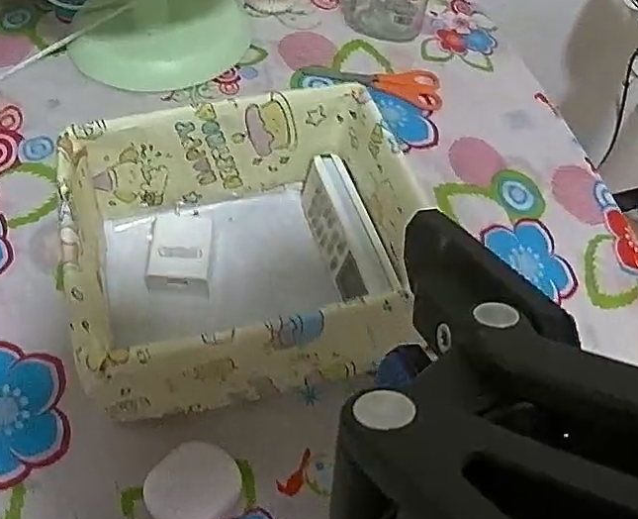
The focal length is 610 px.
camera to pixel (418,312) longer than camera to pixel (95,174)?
nope

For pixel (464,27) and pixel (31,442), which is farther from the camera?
Pixel (464,27) is farther.

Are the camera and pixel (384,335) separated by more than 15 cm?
yep

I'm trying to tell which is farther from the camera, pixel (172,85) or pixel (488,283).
Pixel (172,85) is further.

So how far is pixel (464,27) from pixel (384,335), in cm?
Close to 41.0 cm.

